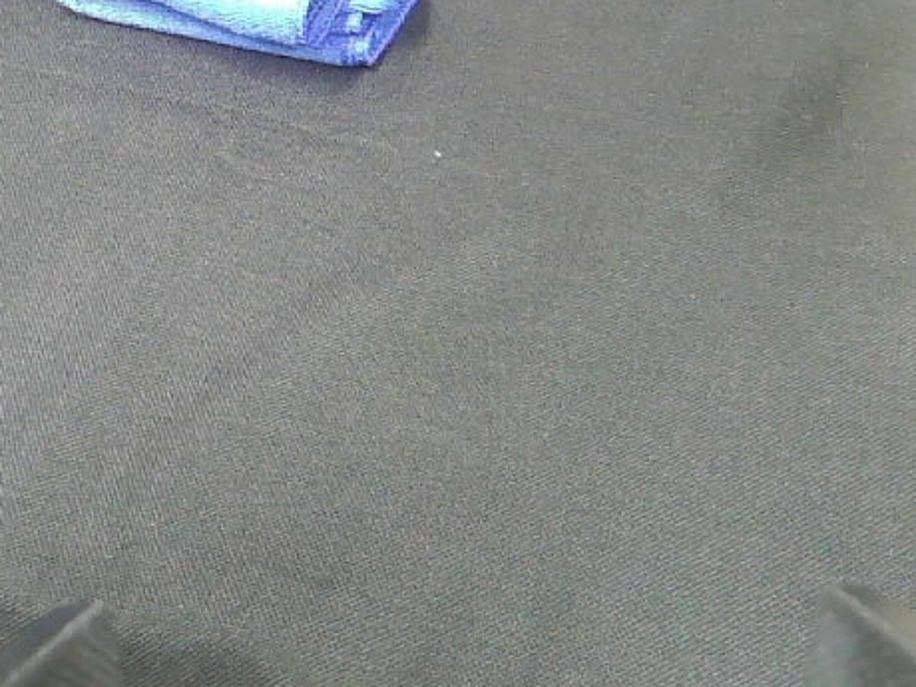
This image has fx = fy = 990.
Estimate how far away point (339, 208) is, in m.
0.44
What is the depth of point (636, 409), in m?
0.39
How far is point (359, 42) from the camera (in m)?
0.48
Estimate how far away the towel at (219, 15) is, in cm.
49.7
